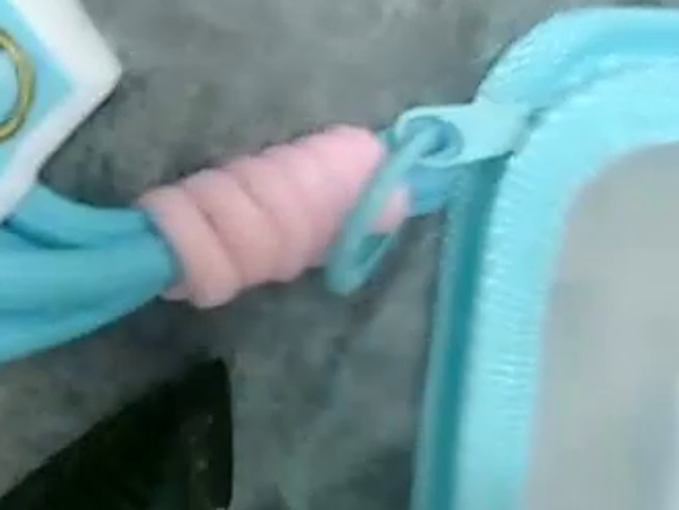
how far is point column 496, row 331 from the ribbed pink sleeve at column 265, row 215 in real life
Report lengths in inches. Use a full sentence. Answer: The ribbed pink sleeve at column 265, row 215 and point column 496, row 331 are 1.5 inches apart.
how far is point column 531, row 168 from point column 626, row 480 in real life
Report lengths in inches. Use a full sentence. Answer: Point column 626, row 480 and point column 531, row 168 are 3.0 inches apart.
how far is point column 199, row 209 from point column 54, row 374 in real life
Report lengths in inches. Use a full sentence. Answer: Point column 54, row 374 and point column 199, row 209 are 1.1 inches apart.
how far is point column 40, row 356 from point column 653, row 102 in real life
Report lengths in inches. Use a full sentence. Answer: Point column 653, row 102 and point column 40, row 356 are 3.5 inches apart.
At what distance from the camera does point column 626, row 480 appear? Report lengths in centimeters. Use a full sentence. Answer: The depth of point column 626, row 480 is 17.2 centimeters.
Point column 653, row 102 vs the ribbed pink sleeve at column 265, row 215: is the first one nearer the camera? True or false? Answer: false
